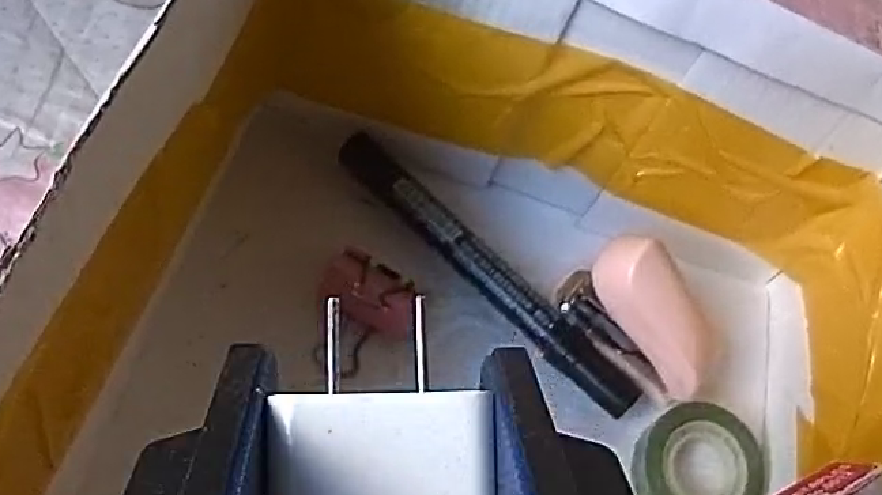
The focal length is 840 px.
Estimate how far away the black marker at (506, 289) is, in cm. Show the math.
Real size ≈ 13.7 cm
Edges: (347, 139), (631, 407)
Size in pixels = √((631 - 347)² + (407 - 139)²) = 390 px
Depth = focal length × real size / size in pixels = 840 × 13.7 / 390 = 29.5 cm
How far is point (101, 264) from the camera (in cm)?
18.4
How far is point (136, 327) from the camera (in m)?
0.25
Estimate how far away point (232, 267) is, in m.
0.28
